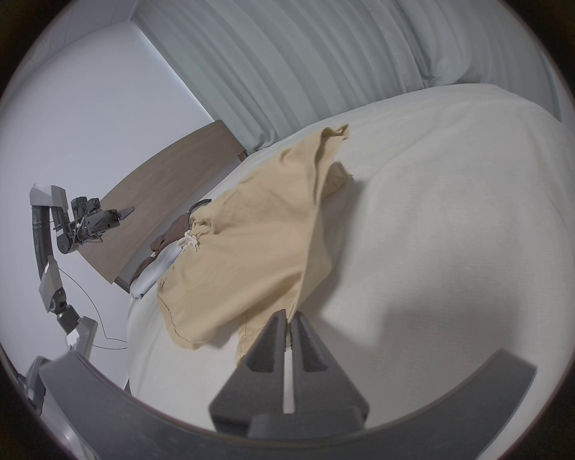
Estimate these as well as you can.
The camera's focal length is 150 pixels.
The range offset of the point at (214, 264) beyond the point at (395, 312) is 147 millimeters.
The point at (219, 128) appears at a camera distance of 1170 millimeters.
The camera is separated from the point at (304, 110) by 932 millimeters.
Seen from the camera, the point at (315, 294) lies at a depth of 116 millimeters.
